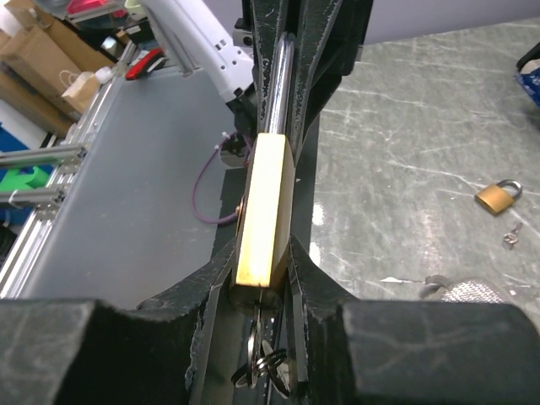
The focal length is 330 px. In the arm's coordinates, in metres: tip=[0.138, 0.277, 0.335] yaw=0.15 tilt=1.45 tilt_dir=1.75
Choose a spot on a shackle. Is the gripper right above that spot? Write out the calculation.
Shackle: at (278, 84)
Going straight down, the gripper lands at: (347, 351)
Gap right in the picture ≈ 0.018 m, after correcting for the viewing angle (in raw pixels, the point is left of the landing spot)
Gap up in the picture ≈ 0.052 m
Picture right, in the arm's axes = (cos(yaw), sin(yaw)) = (cos(0.15), sin(0.15)) = (0.989, 0.149)
Picture up, in the arm's axes = (-sin(yaw), cos(yaw)) = (-0.149, 0.989)
Move = gap right × picture right + gap up × picture up = 0.018 × (0.989, 0.149) + 0.052 × (-0.149, 0.989) = (0.010, 0.054) m
New position = tip + move = (0.138, 0.277) + (0.010, 0.054) = (0.148, 0.331) m
Length of the move = √(0.010² + 0.054²) = 0.055 m
Lined up (within 0.02 m)? 0.055 ≥ 0.02, so no
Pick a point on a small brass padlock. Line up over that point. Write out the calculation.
Small brass padlock: at (498, 196)
Going straight down, the gripper lands at: (347, 351)
Gap right in the picture ≈ 0.224 m
Gap up in the picture ≈ 0.182 m
Picture right, in the arm's axes = (cos(yaw), sin(yaw)) = (cos(0.15), sin(0.15)) = (0.989, 0.149)
Picture up, in the arm's axes = (-sin(yaw), cos(yaw)) = (-0.149, 0.989)
Move = gap right × picture right + gap up × picture up = 0.224 × (0.989, 0.149) + 0.182 × (-0.149, 0.989) = (0.194, 0.213) m
New position = tip + move = (0.138, 0.277) + (0.194, 0.213) = (0.332, 0.490) m
Length of the move = √(0.194² + 0.213²) = 0.288 m
Lined up before moving (within 0.02 m)? 0.288 ≥ 0.02, so no
